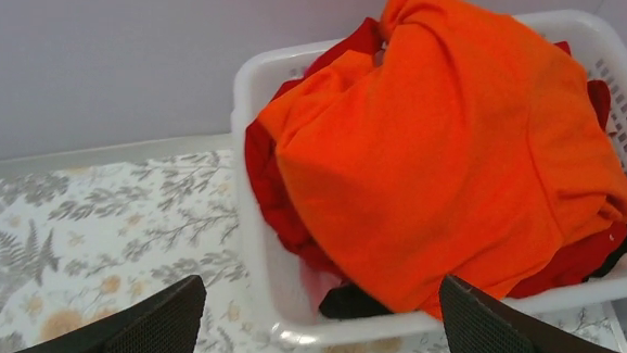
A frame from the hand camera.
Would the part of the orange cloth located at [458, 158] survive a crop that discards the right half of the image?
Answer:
no
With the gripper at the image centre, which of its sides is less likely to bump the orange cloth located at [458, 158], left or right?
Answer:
left
